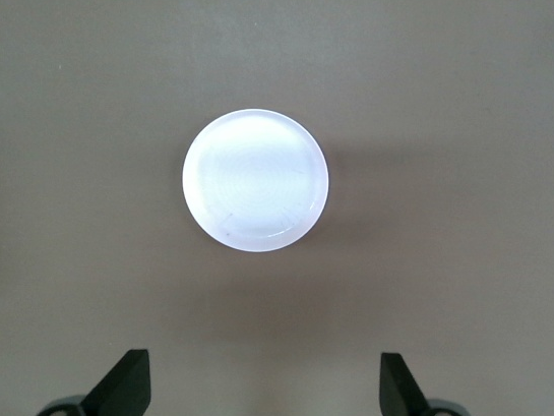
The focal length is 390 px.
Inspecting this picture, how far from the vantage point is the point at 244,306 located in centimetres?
56.8

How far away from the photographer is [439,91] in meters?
0.484

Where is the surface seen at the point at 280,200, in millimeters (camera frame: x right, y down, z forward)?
(4, -9, 521)

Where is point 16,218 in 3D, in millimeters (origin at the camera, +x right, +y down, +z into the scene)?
(-350, 14, 540)

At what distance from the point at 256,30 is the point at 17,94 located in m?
0.304

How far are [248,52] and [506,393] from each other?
0.630 m

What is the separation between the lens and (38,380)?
0.609 metres

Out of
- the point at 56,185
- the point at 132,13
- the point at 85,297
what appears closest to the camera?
the point at 132,13

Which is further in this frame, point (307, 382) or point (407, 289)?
point (307, 382)

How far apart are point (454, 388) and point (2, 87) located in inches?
29.68

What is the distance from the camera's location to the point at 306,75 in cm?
48.3

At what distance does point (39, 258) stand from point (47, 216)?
6.6 cm

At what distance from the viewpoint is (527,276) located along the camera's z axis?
542 mm

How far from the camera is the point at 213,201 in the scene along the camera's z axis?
522 millimetres

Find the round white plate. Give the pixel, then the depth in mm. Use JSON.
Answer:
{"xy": [255, 180], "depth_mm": 515}

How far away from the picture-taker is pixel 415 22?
465mm

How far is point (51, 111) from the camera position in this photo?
50.2 cm

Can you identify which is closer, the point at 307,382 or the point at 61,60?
the point at 61,60
